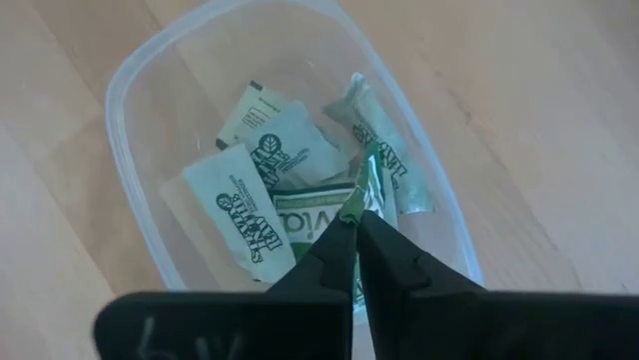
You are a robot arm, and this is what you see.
What's the distance from my viewpoint to point (543, 168)?
Seen from the camera, point (543, 168) lies at a depth of 14.4 centimetres.
How far apart, point to point, are point (39, 179) and the bin at (140, 119)?
The bin at (140, 119) lies at a distance from point (39, 179) of about 6.0 centimetres.
Along the viewing direction, how far away is the bin at (140, 119)?
The estimated depth of the bin at (140, 119) from the camera is 15.7 centimetres.
Work out which of point (363, 281) and point (523, 258) is closer to the camera.
Of point (363, 281) and point (523, 258), the shallower in depth is point (363, 281).
